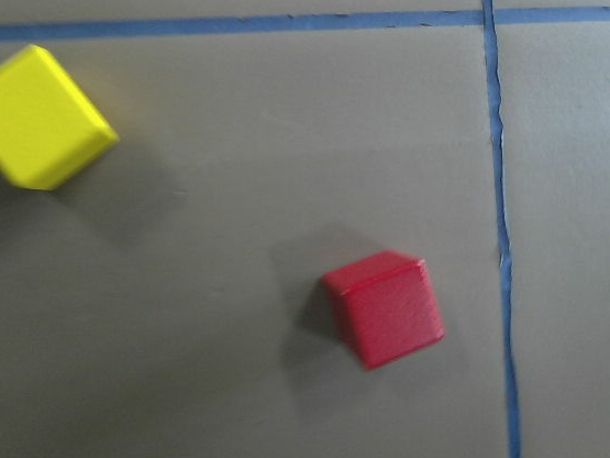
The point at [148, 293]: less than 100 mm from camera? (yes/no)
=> no
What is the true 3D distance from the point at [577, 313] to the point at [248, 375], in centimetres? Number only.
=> 23.5
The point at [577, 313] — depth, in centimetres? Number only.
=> 36.4
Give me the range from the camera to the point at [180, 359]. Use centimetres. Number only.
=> 30.7
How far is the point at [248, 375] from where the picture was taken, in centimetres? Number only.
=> 31.7
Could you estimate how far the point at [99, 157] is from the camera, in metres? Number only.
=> 0.291
